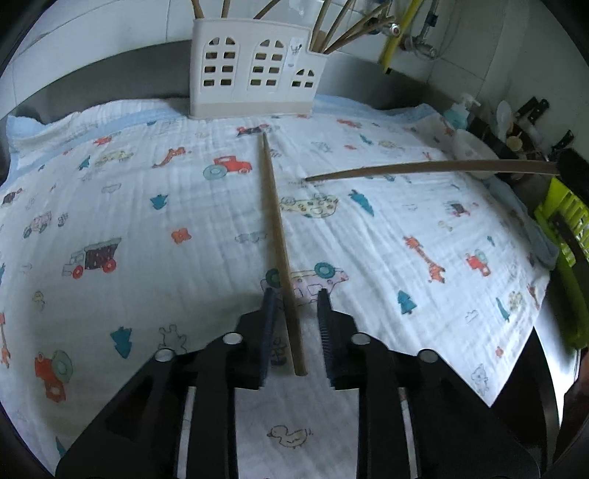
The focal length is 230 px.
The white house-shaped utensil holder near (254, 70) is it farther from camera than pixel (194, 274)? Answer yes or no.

yes

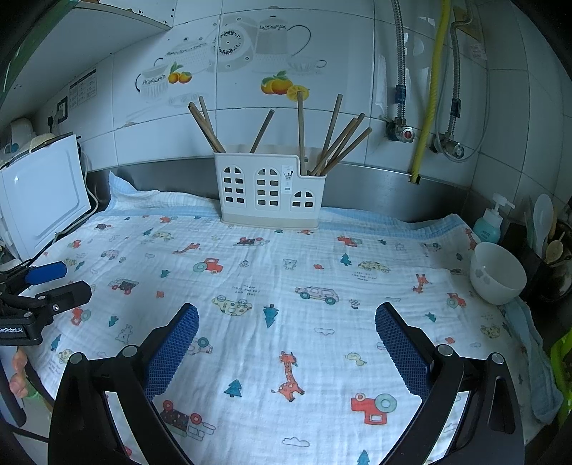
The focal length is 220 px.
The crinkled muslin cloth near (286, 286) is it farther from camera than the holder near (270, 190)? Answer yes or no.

no

